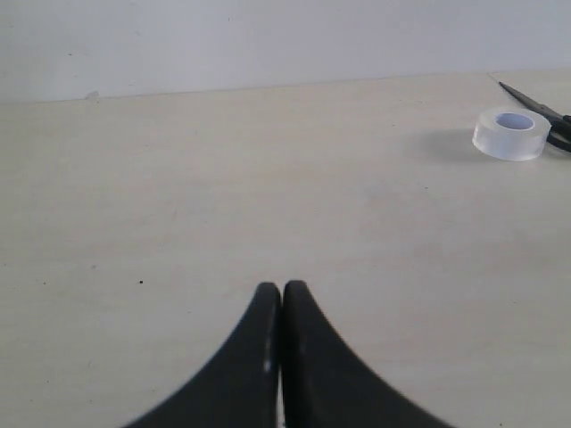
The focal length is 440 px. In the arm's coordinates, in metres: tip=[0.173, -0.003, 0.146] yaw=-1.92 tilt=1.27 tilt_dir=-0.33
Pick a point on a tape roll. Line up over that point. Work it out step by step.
Tape roll: pixel (511, 133)
Going straight down, the gripper lands: below the image
Offset right in the image ≈ 0.236 m
Offset up in the image ≈ 0.336 m
Image right, in the arm's axes = (cos(yaw), sin(yaw)) = (cos(-1.92), sin(-1.92)) = (-0.342, -0.940)
Image up, in the arm's axes = (-sin(yaw), cos(yaw)) = (0.940, -0.342)
Move = offset right × image right + offset up × image up = 0.236 × (-0.342, -0.940) + 0.336 × (0.940, -0.342) = (0.235, -0.337) m
New position = tip + move = (0.173, -0.003) + (0.235, -0.337) = (0.408, -0.340) m
Length of the move = √(0.235² + (-0.337)²) = 0.411 m
Already lined up (within 0.02 m)? 0.411 ≥ 0.02, so no
